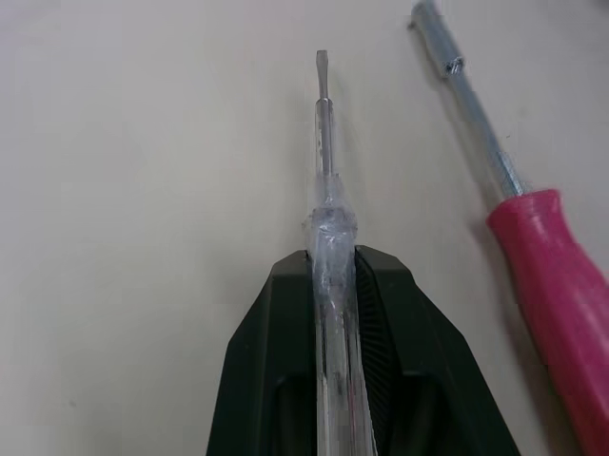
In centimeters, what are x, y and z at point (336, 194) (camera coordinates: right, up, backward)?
(0.9, 0.9, -10.7)

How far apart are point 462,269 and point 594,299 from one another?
37 mm

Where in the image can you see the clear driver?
(324, 142)

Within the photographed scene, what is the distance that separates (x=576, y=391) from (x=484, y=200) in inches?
2.55

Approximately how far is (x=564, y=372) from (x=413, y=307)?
0.230 ft

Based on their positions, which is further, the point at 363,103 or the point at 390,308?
the point at 363,103

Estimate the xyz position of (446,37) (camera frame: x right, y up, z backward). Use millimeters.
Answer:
(58, 78, -152)

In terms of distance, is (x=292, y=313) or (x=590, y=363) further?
(x=590, y=363)

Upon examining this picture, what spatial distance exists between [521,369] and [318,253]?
0.076 m

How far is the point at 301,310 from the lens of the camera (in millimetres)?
68

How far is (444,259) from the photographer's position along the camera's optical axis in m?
0.129

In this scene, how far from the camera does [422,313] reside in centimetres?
6.7

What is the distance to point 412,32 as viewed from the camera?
16.7 cm

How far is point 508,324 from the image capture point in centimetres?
11.8

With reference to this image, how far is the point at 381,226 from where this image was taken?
0.136 metres

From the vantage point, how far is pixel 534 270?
4.50 inches

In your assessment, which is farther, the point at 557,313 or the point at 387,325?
the point at 557,313

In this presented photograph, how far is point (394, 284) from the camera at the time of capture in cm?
7.3
